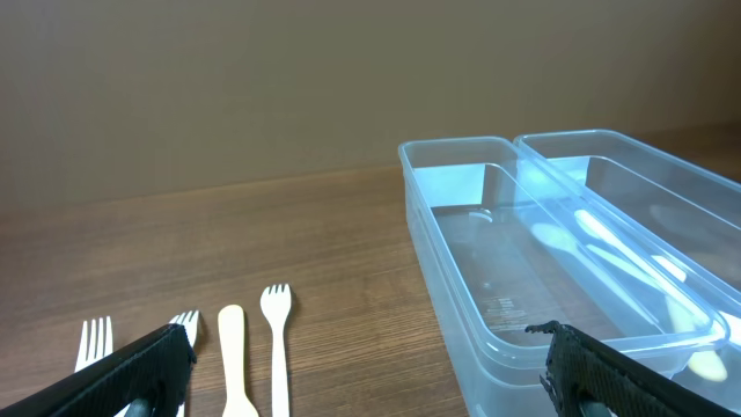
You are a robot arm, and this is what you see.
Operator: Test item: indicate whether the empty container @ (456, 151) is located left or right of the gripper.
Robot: Right.
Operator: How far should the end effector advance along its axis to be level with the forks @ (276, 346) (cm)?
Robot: 15.9 centimeters.
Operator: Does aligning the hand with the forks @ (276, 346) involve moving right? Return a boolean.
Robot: False
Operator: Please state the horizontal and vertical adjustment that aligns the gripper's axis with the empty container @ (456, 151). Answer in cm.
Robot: 10.3 centimeters to the right, 6.4 centimeters down.
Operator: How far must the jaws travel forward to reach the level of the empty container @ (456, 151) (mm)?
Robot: 369 millimeters.
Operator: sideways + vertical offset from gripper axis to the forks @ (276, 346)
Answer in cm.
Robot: 7.8 centimeters to the left, 16.8 centimeters down.
